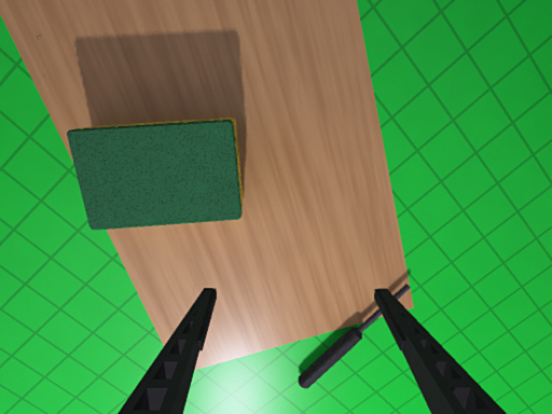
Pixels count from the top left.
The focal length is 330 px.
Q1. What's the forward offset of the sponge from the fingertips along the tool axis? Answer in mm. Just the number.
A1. 58

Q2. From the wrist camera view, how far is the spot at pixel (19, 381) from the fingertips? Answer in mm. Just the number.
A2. 270

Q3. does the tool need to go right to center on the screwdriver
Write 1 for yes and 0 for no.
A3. 1

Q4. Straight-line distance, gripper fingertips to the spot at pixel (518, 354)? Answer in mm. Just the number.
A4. 267

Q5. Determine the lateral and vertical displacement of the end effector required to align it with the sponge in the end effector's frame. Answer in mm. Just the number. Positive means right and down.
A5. -78, -45

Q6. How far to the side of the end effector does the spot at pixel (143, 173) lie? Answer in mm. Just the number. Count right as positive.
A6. -86

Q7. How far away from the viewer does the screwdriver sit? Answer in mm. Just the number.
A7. 270

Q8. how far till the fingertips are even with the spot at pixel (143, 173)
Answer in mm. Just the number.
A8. 58

